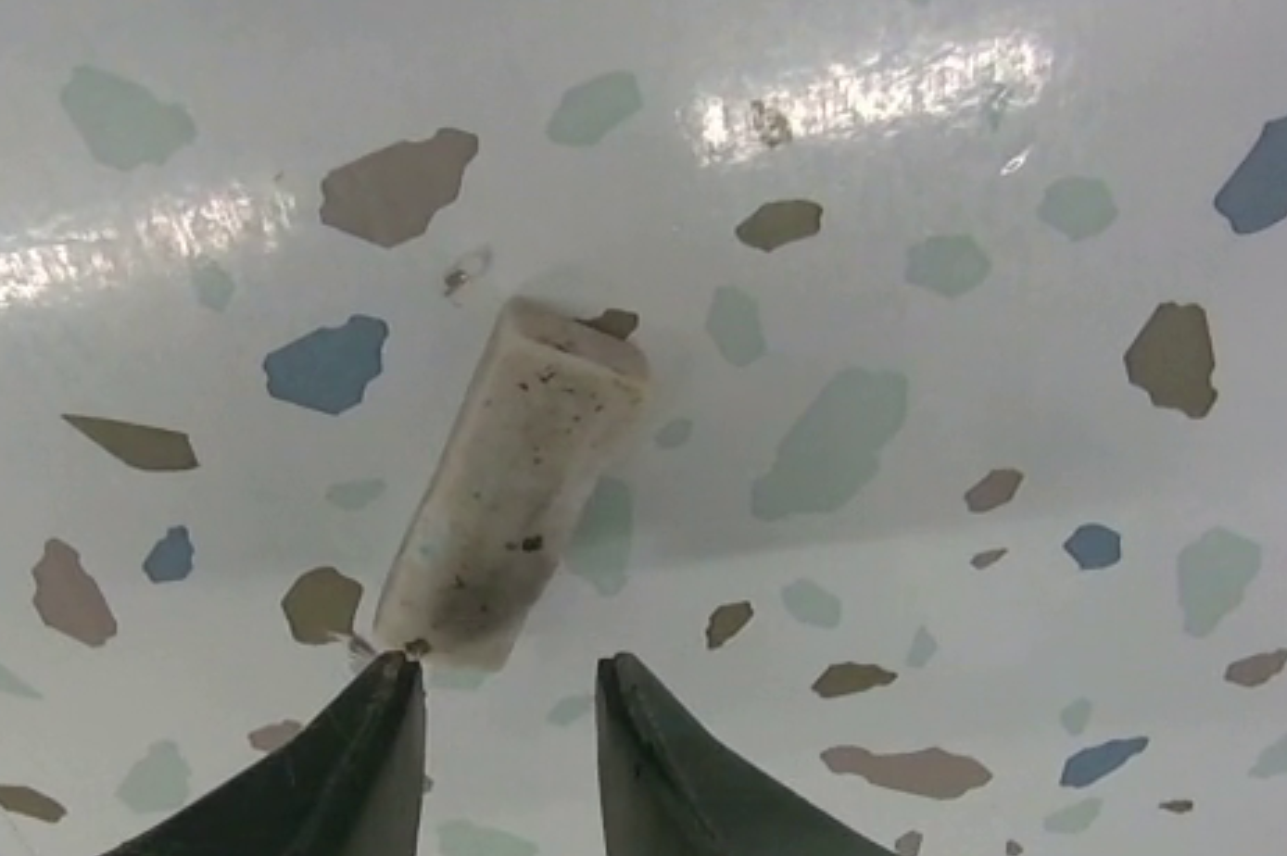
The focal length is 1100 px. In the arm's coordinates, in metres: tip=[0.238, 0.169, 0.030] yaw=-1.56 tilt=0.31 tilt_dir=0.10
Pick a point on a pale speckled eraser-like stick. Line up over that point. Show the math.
Pale speckled eraser-like stick: at (554, 404)
Going straight down, the gripper lands at: (509, 632)
Gap right in the picture ≈ 0.005 m
Gap up in the picture ≈ 0.038 m
Picture right, in the arm's axes = (cos(yaw), sin(yaw)) = (cos(-1.56), sin(-1.56)) = (0.011, -1.000)
Picture up, in the arm's axes = (-sin(yaw), cos(yaw)) = (1.000, 0.011)
Move = gap right * picture right + gap up * picture up = 0.005 * (0.011, -1.000) + 0.038 * (1.000, 0.011) = (0.038, -0.005) m
Goal = tip + move = (0.238, 0.169) + (0.038, -0.005) = (0.276, 0.164) m
Distance to move = sqrt(0.038^2 + (-0.005)^2) = 0.038 m
Lined up already (within 0.02 m)? 0.038 >= 0.02, so no
